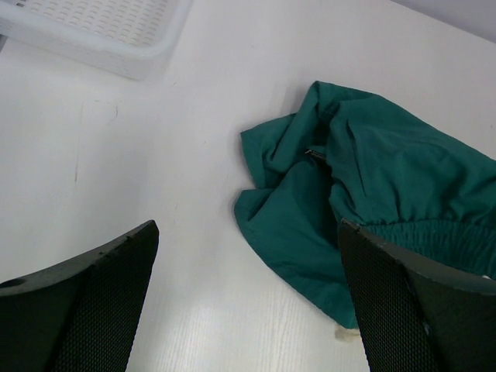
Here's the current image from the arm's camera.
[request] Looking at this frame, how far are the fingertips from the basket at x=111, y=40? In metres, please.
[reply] 0.321
